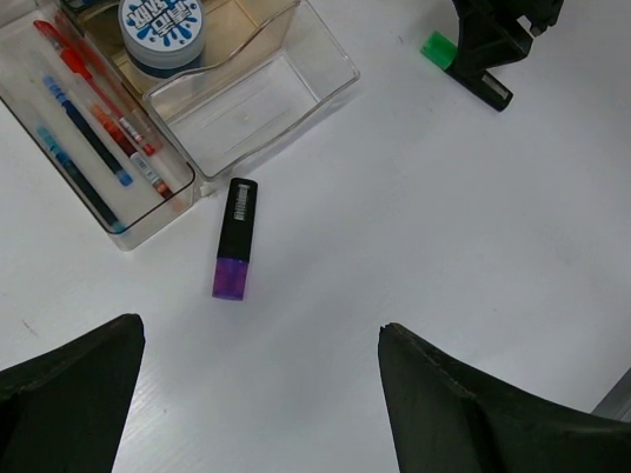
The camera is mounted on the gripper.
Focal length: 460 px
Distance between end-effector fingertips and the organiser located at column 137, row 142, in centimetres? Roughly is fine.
My estimate: 30 centimetres.
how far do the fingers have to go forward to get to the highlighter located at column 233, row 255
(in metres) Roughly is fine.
The highlighter located at column 233, row 255: 0.17 metres.
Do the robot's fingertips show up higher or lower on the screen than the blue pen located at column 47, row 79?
The robot's fingertips are lower in the image.
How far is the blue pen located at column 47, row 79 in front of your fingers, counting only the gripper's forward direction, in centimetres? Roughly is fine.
About 29 centimetres along the axis.
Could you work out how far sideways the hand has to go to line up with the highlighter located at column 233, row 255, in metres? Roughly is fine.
It comes to 0.03 metres to the left.
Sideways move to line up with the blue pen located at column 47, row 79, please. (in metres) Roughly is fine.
0.19 metres to the left.
